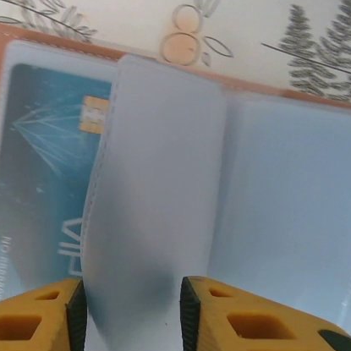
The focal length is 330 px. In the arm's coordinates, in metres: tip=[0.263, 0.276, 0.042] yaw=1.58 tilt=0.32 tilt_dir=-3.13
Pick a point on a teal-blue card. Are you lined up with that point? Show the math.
Teal-blue card: pixel (30, 183)
Going straight down, the gripper lands at: (133, 287)
Offset right in the picture ~ -0.034 m
Offset up in the picture ~ 0.029 m
Picture right, in the arm's axes = (cos(yaw), sin(yaw)) = (cos(1.58), sin(1.58)) = (-0.009, 1.000)
Picture up, in the arm's axes = (-sin(yaw), cos(yaw)) = (-1.000, -0.009)
Move = offset right * picture right + offset up * picture up = -0.034 * (-0.009, 1.000) + 0.029 * (-1.000, -0.009) = (-0.029, -0.034) m
New position = tip + move = (0.263, 0.276) + (-0.029, -0.034) = (0.234, 0.242) m
Length of the move = sqrt((-0.029)**2 + (-0.034)**2) = 0.045 m
Lined up (within 0.02 m)? 0.045 >= 0.02, so no
